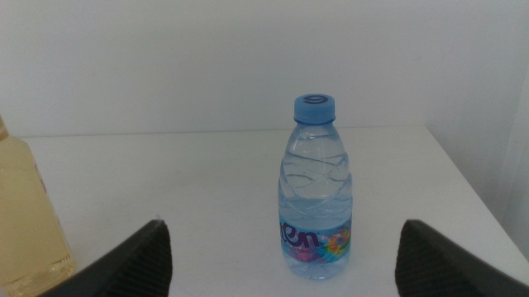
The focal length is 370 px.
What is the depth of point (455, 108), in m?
0.603
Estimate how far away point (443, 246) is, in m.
0.095
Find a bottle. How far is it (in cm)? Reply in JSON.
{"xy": [315, 190], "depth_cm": 29.9}
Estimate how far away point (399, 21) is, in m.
0.546
